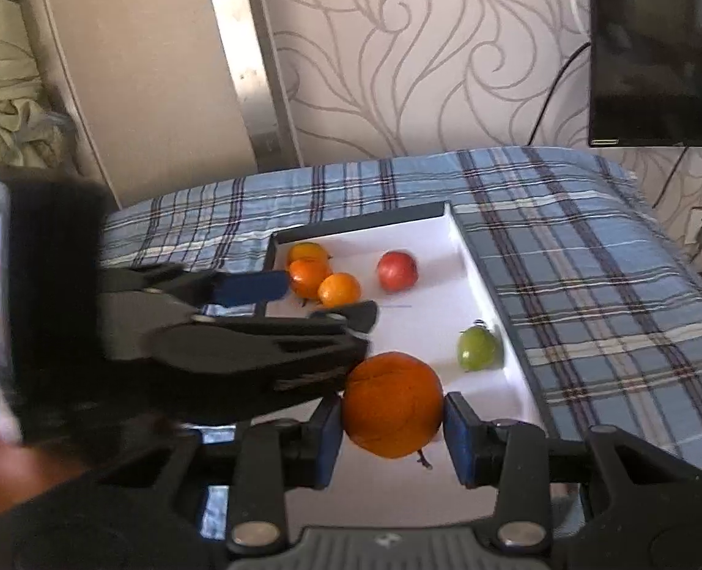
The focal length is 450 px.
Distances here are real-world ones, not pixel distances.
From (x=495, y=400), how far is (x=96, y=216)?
0.817 ft

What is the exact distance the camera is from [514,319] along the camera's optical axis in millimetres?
335

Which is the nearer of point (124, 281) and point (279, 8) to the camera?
point (124, 281)

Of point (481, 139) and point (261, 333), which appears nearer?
point (261, 333)

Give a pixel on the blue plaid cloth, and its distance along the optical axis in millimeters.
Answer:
[596, 296], 336 millimeters

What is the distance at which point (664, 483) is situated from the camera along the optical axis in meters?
0.060

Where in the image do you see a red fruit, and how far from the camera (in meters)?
[398,270], 0.370 meters

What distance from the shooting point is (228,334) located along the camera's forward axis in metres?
0.164

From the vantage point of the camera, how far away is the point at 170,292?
21.0 centimetres

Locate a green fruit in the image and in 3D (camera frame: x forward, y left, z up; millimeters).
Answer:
(476,347), at (288, -82, -41)

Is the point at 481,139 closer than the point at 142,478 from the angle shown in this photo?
No

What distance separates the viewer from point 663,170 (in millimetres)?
667

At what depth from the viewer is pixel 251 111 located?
620 mm

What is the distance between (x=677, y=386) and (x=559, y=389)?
87 mm

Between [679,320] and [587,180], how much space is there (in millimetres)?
237

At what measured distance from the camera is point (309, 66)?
63.1 cm

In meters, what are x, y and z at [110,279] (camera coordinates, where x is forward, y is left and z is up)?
(0.204, 0.120, 0.003)

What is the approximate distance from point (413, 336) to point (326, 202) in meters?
0.256

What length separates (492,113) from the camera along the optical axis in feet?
2.148

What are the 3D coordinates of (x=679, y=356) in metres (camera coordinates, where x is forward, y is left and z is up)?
(0.261, -0.235, -0.052)
